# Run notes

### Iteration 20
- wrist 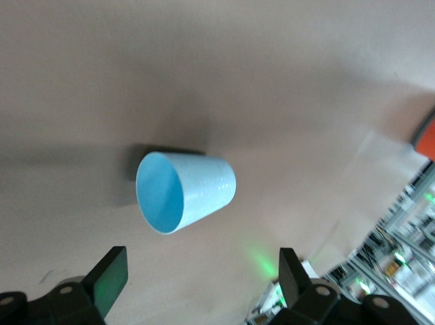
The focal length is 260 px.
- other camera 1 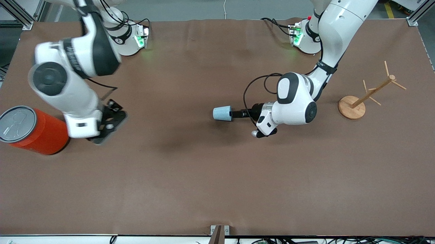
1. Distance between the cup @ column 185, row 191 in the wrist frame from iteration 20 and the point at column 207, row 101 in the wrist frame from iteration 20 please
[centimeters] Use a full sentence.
Measured point to point, the cup @ column 185, row 191 in the wrist frame from iteration 20 and the point at column 207, row 101 in the wrist frame from iteration 20 are 9.5 cm apart.

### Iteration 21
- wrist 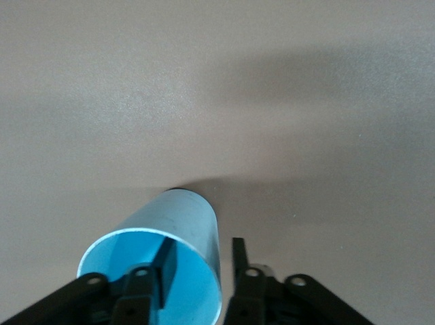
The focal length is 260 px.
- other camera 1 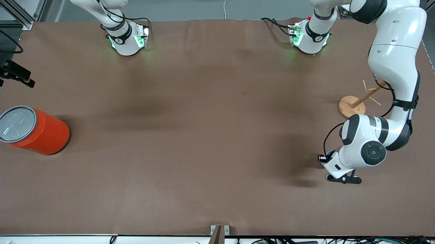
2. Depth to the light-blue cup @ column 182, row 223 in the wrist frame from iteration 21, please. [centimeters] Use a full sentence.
The light-blue cup @ column 182, row 223 in the wrist frame from iteration 21 is at a depth of 13.6 cm.
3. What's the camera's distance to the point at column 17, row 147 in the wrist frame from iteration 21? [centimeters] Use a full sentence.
In camera coordinates, the point at column 17, row 147 in the wrist frame from iteration 21 has a depth of 20.5 cm.
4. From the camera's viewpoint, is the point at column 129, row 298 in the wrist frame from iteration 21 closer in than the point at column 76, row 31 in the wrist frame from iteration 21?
Yep
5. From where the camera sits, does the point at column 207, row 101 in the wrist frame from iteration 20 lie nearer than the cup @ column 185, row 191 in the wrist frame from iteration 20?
Nope
